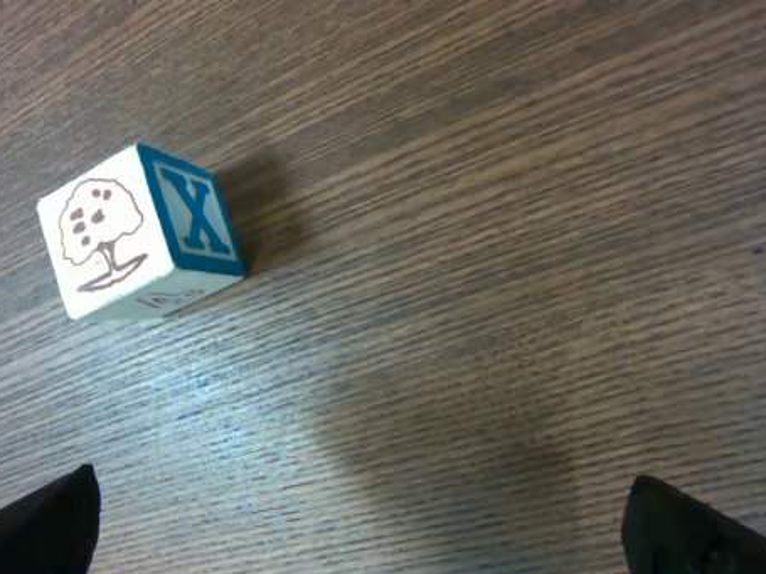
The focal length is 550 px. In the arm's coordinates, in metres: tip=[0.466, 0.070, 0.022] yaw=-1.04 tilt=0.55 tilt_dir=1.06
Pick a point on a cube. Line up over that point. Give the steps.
Cube: pixel (137, 228)
Spot straight below the gripper: (405, 456)
Error right in the picture ≈ -0.051 m
Error up in the picture ≈ 0.051 m
Picture right, in the arm's axes = (cos(yaw), sin(yaw)) = (cos(-1.04), sin(-1.04)) = (0.506, -0.862)
Picture up, in the arm's axes = (-sin(yaw), cos(yaw)) = (0.862, 0.506)
Move = error right × picture right + error up × picture up = -0.051 × (0.506, -0.862) + 0.051 × (0.862, 0.506) = (0.018, 0.070) m
Target = tip + move = (0.466, 0.070) + (0.018, 0.070) = (0.484, 0.140) m
Length of the move = √(0.018² + 0.070²) = 0.072 m
Lined up before moving (within 0.02 m)? 0.072 ≥ 0.02, so no
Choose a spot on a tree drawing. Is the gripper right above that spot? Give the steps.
Tree drawing: pixel (100, 216)
Spot straight below the gripper: (405, 456)
Error right in the picture ≈ -0.061 m
Error up in the picture ≈ 0.053 m
Picture right, in the arm's axes = (cos(yaw), sin(yaw)) = (cos(-1.04), sin(-1.04)) = (0.506, -0.862)
Picture up, in the arm's axes = (-sin(yaw), cos(yaw)) = (0.862, 0.506)
Move = error right × picture right + error up × picture up = -0.061 × (0.506, -0.862) + 0.053 × (0.862, 0.506) = (0.015, 0.079) m
Target = tip + move = (0.466, 0.070) + (0.015, 0.079) = (0.481, 0.149) m
Length of the move = √(0.015² + 0.079²) = 0.080 m
Lined up (within 0.02 m)? 0.080 ≥ 0.02, so no
